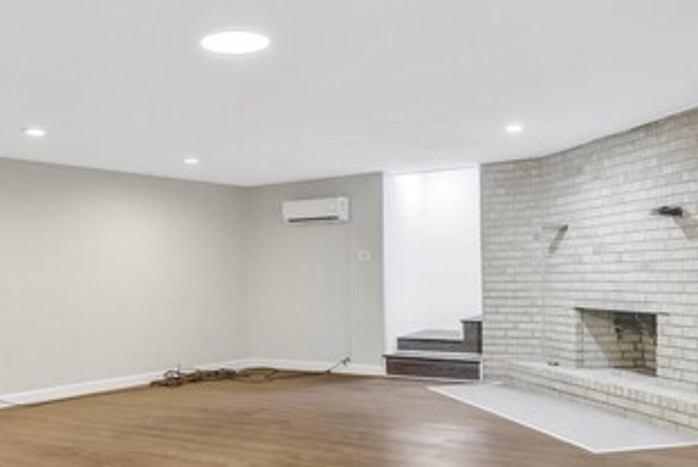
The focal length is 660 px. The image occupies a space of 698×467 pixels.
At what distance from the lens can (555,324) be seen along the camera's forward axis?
21.7 ft

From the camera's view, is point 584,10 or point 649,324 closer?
point 584,10

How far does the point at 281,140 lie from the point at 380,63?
7.17ft

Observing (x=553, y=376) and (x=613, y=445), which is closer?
(x=613, y=445)

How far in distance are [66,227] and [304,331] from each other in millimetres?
3138

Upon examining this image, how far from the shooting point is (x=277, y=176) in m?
7.97

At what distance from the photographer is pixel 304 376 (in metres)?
7.95

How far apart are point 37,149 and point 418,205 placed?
460 centimetres

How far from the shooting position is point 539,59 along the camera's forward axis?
12.2ft

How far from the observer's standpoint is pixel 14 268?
6.27m

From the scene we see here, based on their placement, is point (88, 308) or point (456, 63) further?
point (88, 308)

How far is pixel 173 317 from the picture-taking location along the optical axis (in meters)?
7.87

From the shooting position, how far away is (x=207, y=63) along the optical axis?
3.62 meters

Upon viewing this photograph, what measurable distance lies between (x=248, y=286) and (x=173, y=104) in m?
4.64

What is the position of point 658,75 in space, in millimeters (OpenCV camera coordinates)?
(1839, -931, 4091)

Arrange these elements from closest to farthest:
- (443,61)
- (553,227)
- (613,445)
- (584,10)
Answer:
(584,10), (443,61), (613,445), (553,227)

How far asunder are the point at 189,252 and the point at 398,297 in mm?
2628

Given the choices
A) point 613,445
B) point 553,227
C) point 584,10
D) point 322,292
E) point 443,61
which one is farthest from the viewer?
point 322,292

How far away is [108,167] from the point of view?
7020 mm

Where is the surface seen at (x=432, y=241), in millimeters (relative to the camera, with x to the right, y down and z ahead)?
(1085, 124, 8816)

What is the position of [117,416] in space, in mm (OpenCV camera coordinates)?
(-2048, 1623, 5678)

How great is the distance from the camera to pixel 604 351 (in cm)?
632

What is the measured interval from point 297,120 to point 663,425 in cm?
354
